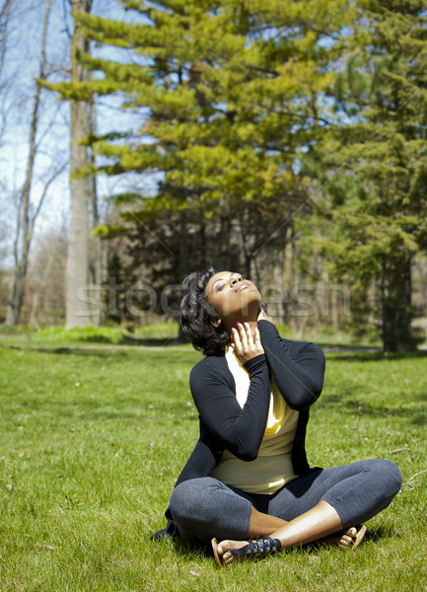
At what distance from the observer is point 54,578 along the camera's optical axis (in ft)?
7.75

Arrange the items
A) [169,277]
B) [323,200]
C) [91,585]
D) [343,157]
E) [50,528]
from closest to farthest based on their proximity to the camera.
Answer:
[91,585], [50,528], [343,157], [323,200], [169,277]

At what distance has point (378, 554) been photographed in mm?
2443

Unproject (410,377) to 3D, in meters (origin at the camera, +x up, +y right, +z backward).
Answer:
(-1.29, 3.12, -9.03)

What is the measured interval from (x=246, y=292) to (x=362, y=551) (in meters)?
1.23

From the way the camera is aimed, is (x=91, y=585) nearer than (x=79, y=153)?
Yes

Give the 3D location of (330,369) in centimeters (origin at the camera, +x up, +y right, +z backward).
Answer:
(-135, 216, -1049)

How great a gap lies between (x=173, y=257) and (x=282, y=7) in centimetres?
1233

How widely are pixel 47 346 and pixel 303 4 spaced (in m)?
11.2

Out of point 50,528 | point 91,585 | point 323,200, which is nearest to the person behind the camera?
point 91,585

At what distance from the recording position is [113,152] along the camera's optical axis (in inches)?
669

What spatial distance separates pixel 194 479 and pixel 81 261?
56.9 ft

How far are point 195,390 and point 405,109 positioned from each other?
35.2 feet

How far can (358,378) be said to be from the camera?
30.2ft

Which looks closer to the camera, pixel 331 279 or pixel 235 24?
pixel 331 279

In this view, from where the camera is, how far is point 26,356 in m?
12.2

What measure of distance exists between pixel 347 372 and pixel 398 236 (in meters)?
3.07

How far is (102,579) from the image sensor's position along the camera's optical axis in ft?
7.66

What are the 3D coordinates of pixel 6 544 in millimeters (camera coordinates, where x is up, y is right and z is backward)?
(-1229, -1027, -2828)

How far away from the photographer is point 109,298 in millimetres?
27656

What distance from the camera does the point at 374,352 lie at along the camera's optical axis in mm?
14125

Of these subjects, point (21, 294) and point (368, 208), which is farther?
point (21, 294)

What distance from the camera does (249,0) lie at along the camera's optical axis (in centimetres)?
1491
